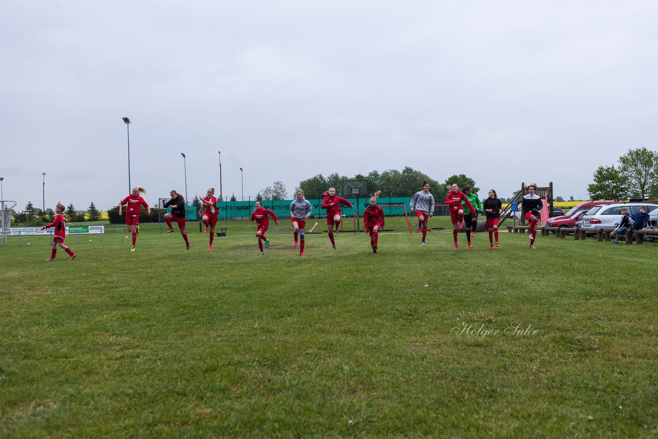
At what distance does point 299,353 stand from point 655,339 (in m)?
3.66

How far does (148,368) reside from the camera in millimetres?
4102

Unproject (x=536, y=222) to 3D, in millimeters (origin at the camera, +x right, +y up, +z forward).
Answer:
(7070, -114, 15719)

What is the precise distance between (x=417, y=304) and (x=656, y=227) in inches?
635

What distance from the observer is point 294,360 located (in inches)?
171

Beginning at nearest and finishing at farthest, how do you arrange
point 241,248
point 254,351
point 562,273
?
point 254,351 < point 562,273 < point 241,248

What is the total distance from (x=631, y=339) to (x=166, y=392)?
455cm

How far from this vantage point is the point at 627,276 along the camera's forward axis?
8.64m

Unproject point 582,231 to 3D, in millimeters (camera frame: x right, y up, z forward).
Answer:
(11537, -527, 21016)

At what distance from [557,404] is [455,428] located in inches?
34.4

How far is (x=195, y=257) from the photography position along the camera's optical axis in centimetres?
1446

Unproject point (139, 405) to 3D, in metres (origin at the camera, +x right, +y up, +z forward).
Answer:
(-1.38, -1.35, 3.36)

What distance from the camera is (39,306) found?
6.80 metres

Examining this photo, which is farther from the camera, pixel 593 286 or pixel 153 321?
pixel 593 286

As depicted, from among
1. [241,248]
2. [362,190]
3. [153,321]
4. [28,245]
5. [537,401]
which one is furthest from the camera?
[362,190]

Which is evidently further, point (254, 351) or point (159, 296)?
point (159, 296)

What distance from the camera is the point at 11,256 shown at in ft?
56.4

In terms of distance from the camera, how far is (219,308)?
666 centimetres

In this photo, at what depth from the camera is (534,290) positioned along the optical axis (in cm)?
752

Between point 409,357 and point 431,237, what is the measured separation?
20.8 m

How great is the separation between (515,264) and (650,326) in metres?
5.60

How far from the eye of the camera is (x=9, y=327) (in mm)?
5555

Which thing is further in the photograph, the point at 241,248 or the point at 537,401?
the point at 241,248
